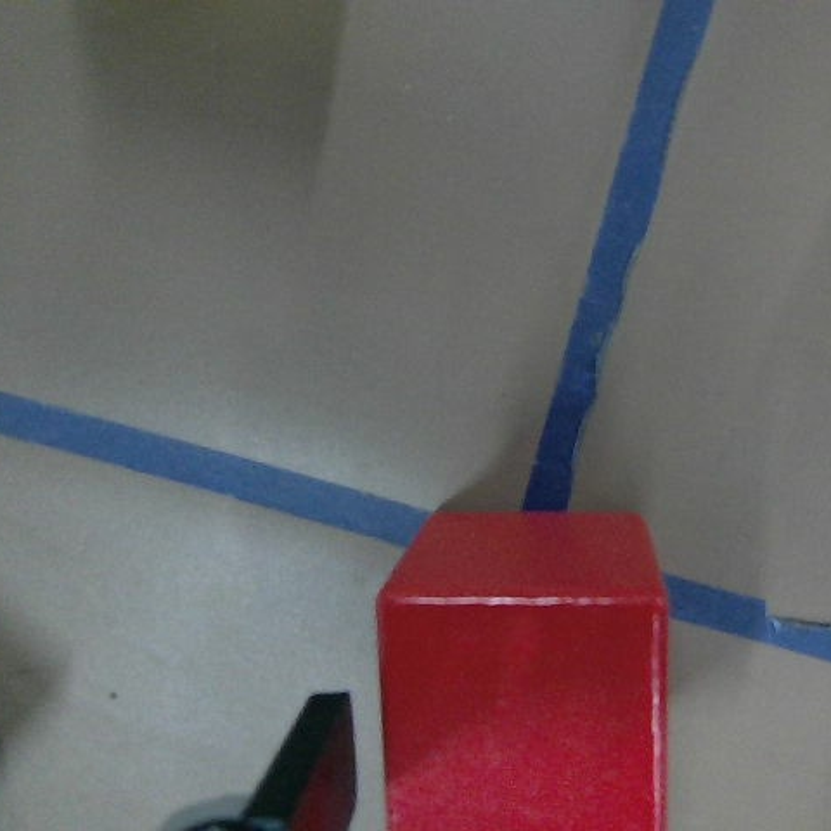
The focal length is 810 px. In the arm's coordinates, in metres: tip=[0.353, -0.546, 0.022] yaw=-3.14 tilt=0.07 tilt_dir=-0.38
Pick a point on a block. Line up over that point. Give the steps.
Block: pixel (617, 779)
Going straight down, the gripper lands at: (592, 705)
Error right in the picture ≈ 0.004 m
Error up in the picture ≈ -0.003 m
Picture right, in the arm's axes = (cos(yaw), sin(yaw)) = (cos(-3.14), sin(-3.14)) = (-1.000, -0.002)
Picture up, in the arm's axes = (-sin(yaw), cos(yaw)) = (0.002, -1.000)
Move = error right · picture right + error up · picture up = 0.004 · (-1.000, -0.002) + (-0.003) · (0.002, -1.000) = (-0.004, 0.003) m
New position = tip + move = (0.353, -0.546) + (-0.004, 0.003) = (0.349, -0.543) m
Distance to move = √((-0.004)² + 0.003²) = 0.005 m
Already lined up (within 0.02 m)? 0.005 < 0.02, so yes
